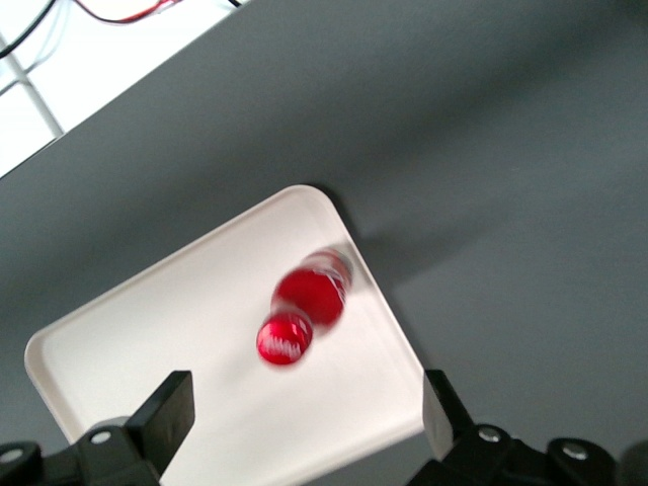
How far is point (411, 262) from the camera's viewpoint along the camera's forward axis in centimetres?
36.0

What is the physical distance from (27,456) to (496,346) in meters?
0.357

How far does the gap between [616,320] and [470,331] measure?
0.129 metres

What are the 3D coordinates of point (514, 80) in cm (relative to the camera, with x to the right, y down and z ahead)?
(16.1, -14.1, 33.4)

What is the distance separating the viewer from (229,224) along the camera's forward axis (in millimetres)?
371

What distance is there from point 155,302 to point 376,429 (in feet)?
0.828

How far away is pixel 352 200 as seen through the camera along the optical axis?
359 millimetres

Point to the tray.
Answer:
(153, 345)

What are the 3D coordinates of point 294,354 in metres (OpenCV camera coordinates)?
(-0.021, 0.067, 0.234)

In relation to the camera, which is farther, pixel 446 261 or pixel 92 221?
pixel 92 221

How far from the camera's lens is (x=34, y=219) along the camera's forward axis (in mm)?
391

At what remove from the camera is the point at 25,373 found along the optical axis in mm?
411

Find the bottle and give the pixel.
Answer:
(306,305)

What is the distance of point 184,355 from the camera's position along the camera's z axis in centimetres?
39.1

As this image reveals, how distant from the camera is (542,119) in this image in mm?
336

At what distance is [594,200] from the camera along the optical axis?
0.339 m

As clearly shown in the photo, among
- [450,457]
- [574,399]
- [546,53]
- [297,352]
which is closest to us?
[450,457]

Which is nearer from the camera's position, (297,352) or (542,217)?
(297,352)

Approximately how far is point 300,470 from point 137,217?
0.992 feet
